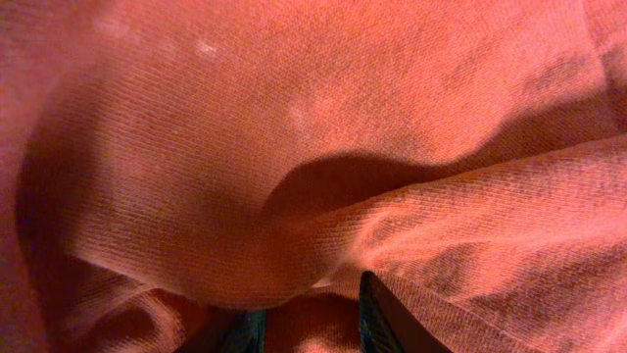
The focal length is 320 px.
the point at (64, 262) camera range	3.4 inches
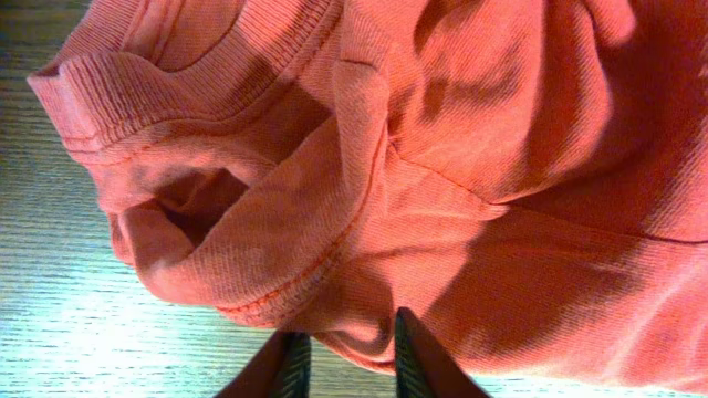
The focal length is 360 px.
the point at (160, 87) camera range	3.4 inches
